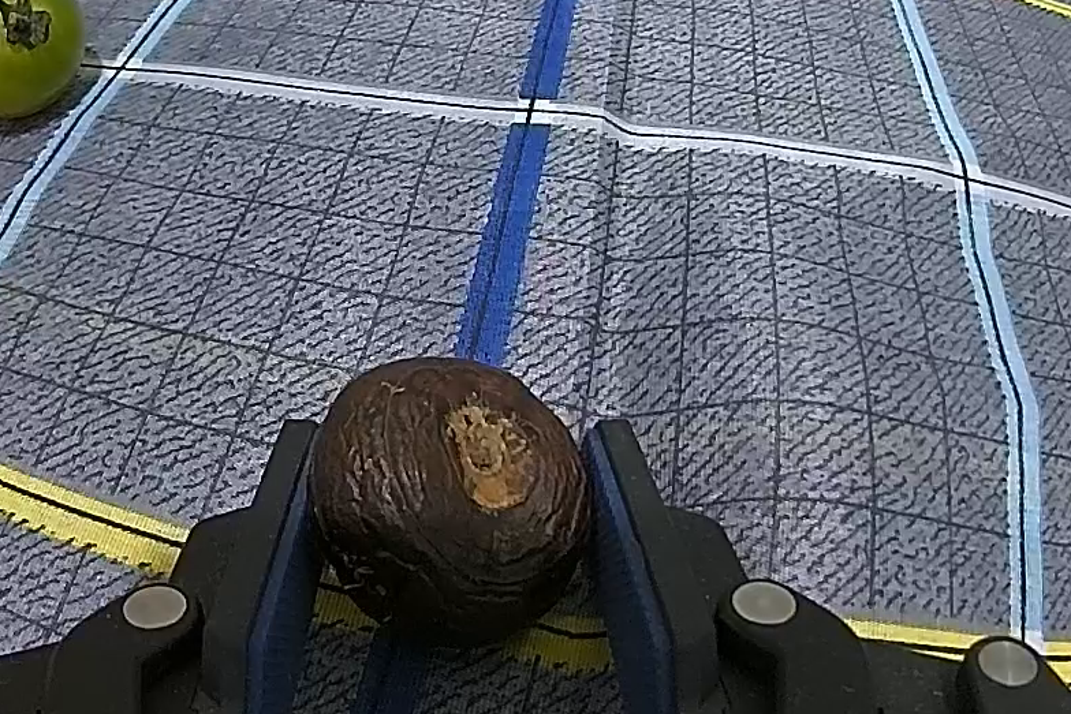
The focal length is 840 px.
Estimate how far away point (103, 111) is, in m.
0.186
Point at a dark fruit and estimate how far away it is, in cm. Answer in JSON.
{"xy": [444, 474], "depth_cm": 9.7}
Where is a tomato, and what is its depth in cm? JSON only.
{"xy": [12, 30], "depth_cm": 16.5}
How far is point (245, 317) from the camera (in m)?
0.146
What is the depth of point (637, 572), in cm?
8.3
